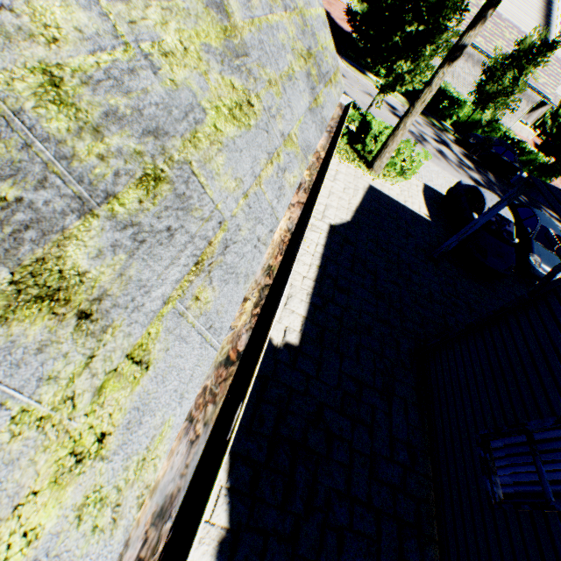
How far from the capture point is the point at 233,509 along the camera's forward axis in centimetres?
359

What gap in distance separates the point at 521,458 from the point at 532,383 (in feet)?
3.73

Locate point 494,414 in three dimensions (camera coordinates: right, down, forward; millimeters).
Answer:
(3459, 2158, 4527)

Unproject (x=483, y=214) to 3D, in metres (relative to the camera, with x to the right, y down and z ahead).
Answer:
(5.97, -1.95, 8.26)

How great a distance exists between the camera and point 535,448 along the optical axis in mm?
3832

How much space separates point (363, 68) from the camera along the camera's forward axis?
23656 millimetres

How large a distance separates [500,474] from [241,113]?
6.24 meters

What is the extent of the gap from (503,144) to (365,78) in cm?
1161

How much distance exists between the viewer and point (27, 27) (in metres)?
0.68

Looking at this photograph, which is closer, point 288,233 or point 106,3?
point 106,3

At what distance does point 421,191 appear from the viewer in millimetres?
12914

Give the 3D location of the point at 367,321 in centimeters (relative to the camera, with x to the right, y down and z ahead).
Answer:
(205, 96, 658)

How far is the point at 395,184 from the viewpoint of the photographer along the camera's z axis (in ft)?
39.8

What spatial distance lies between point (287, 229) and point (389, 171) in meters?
12.5

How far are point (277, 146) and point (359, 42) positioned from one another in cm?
3508

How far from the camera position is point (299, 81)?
7.76 feet

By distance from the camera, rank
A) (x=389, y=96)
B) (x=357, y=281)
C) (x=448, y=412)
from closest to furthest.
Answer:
(x=448, y=412) < (x=357, y=281) < (x=389, y=96)

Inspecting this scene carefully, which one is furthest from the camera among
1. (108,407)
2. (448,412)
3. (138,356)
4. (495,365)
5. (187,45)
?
(448,412)

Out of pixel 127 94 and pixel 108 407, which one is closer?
pixel 108 407

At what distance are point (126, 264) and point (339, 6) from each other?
46425mm

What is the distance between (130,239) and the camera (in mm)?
830

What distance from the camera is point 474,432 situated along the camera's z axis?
15.3 feet

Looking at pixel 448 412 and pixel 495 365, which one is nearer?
pixel 495 365
